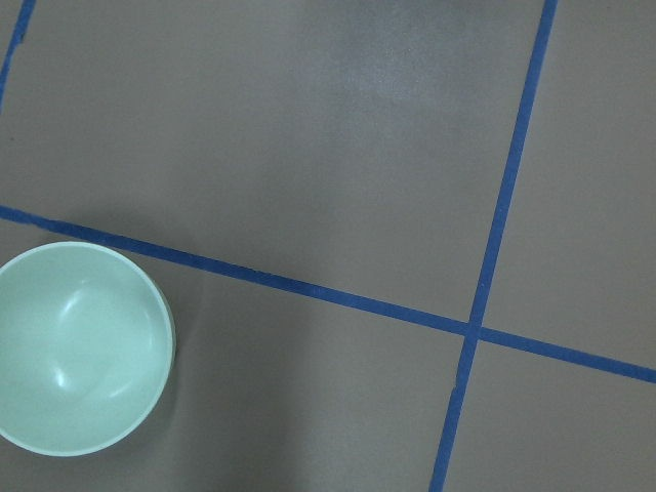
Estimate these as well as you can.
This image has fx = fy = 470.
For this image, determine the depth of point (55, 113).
approximately 36.3 cm
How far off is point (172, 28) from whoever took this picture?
approximately 36.7 cm
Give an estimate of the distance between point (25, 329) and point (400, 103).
approximately 31.7 cm
